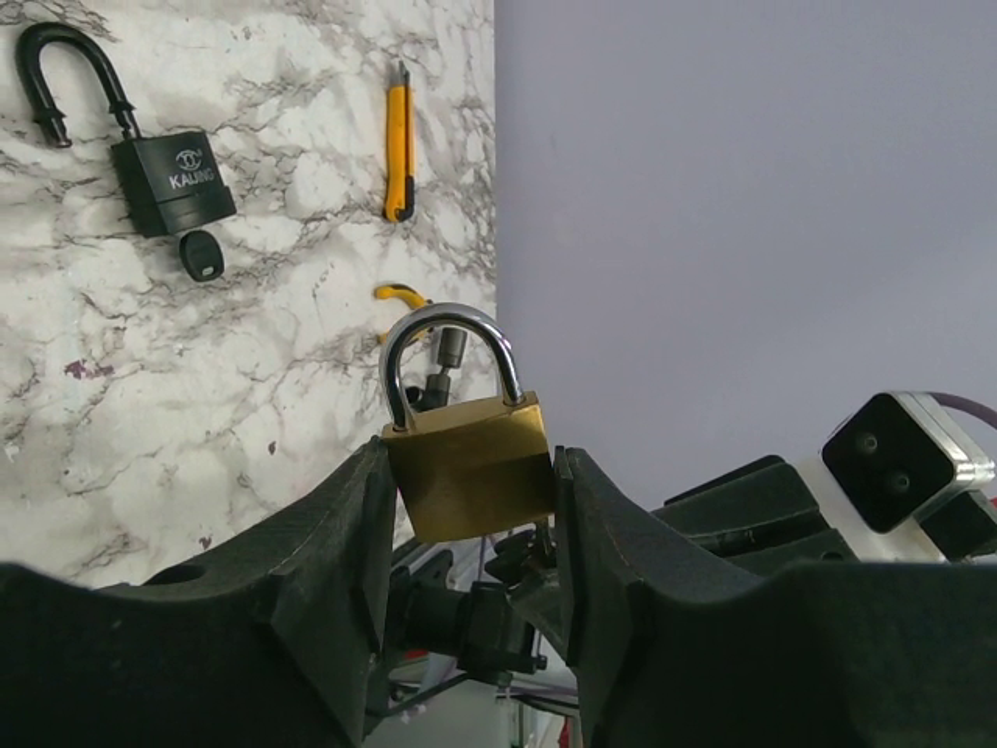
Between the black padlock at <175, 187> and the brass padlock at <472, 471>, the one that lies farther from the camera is the black padlock.
